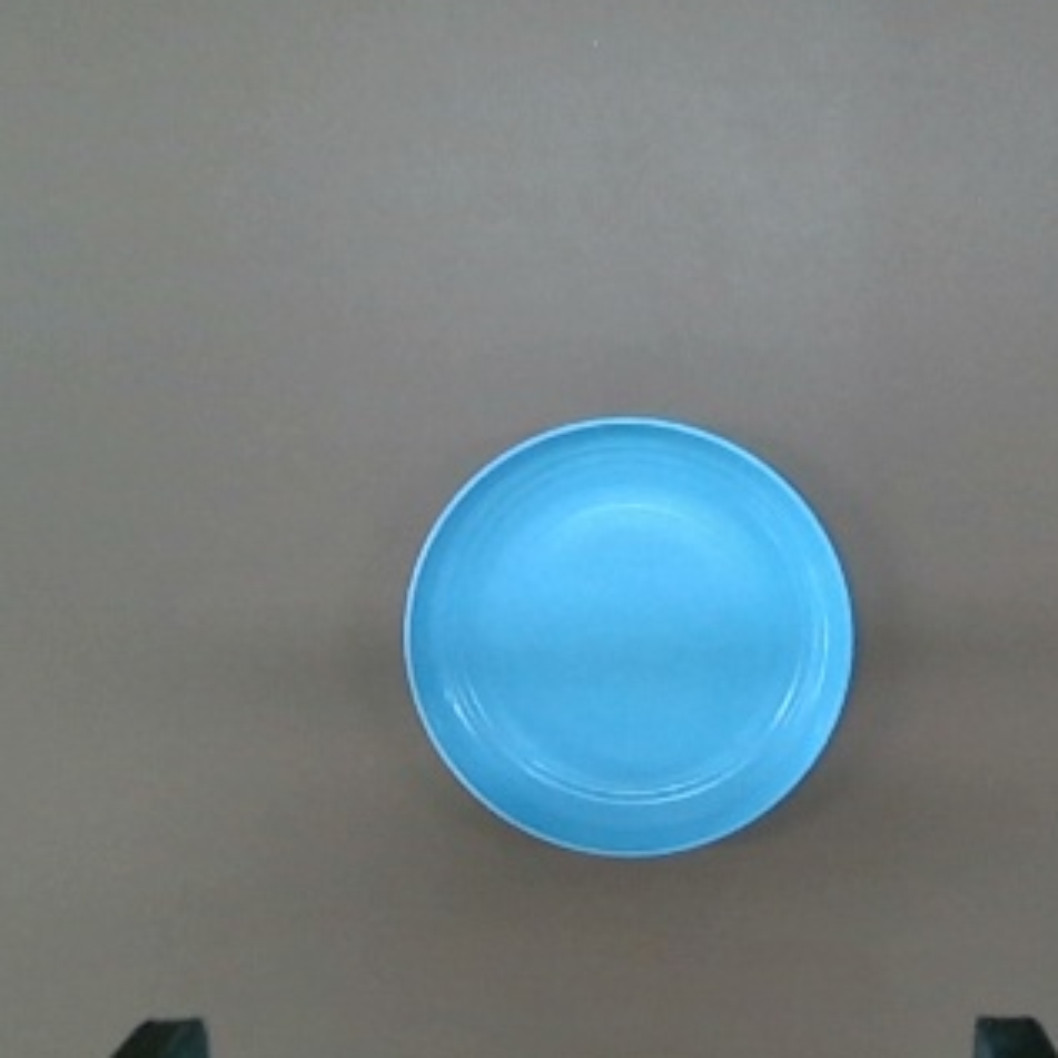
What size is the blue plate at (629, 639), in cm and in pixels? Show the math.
Physical span ≈ 19.7 cm
Edges: (471, 479), (785, 793)
Span in the image = √((785 − 471)² + (793 − 479)²) = 444 px
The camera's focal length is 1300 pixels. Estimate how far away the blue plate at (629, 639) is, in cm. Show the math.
Depth = focal length × physical span / span in the image = 1300 × 19.7 / 444 = 57.7 cm
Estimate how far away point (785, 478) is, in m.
0.583
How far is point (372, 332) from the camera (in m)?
0.575
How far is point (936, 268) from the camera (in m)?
0.569
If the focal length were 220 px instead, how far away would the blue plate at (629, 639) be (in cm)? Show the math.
Depth = focal length × physical span / span in the image = 220 × 19.7 / 444 = 9.8 cm
